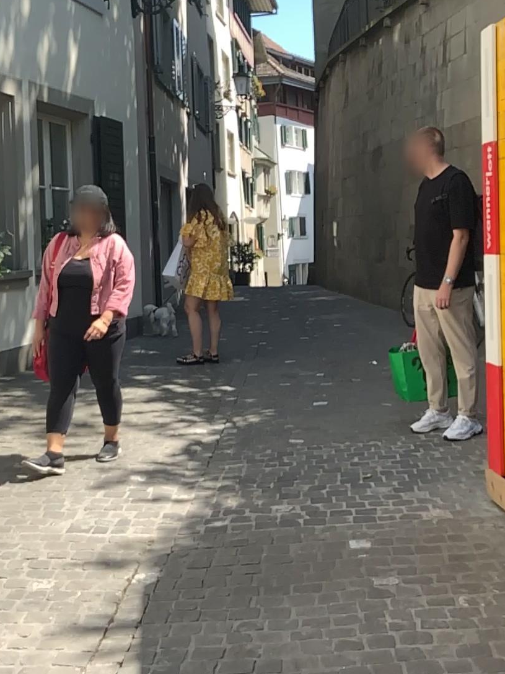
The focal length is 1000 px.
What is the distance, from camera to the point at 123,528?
4.50 meters

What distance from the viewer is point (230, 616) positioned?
3456 mm

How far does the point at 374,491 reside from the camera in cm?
485

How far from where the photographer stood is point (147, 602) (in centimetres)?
363

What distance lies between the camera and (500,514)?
171 inches

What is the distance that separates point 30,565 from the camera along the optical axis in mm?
4028
